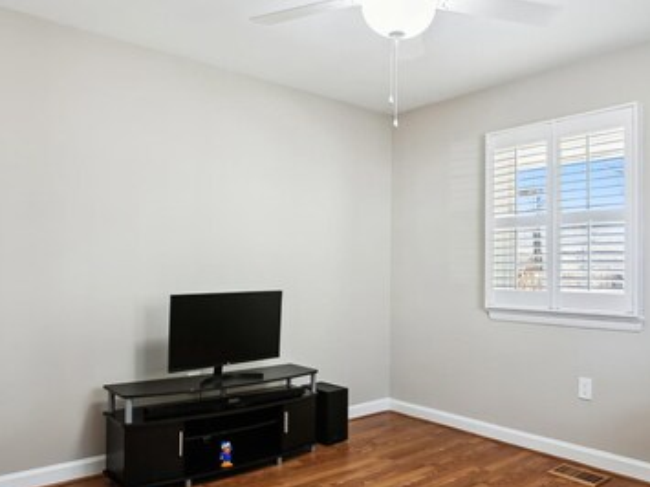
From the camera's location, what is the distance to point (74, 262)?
3253mm

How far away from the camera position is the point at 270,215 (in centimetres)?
405

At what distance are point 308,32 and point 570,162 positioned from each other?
178 centimetres

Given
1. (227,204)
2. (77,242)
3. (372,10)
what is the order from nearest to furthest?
(372,10)
(77,242)
(227,204)

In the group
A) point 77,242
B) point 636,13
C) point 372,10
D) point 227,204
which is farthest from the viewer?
point 227,204

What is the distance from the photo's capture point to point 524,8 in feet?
6.83

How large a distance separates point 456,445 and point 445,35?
8.67 feet

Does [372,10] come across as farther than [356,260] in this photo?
No

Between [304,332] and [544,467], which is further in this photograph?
[304,332]

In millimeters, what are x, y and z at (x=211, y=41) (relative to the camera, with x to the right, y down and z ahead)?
(-653, -1188, 3393)

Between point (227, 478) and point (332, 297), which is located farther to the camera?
point (332, 297)

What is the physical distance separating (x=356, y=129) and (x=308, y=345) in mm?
1801

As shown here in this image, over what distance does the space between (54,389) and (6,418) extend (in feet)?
0.83

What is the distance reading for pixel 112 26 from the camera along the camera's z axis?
10.7ft

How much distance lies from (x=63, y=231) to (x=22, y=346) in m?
0.65

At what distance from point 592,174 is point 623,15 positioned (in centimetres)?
91

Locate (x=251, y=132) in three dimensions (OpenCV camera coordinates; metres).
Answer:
(-0.50, -0.77, 3.99)

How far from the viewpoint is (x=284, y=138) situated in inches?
163

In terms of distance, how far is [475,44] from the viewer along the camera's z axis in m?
3.22

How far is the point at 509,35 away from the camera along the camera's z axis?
3061 mm

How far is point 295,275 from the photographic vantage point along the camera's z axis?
415 cm

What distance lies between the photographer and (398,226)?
4.68 metres

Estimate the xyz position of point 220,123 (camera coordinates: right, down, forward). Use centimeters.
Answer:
(-69, -80, 384)
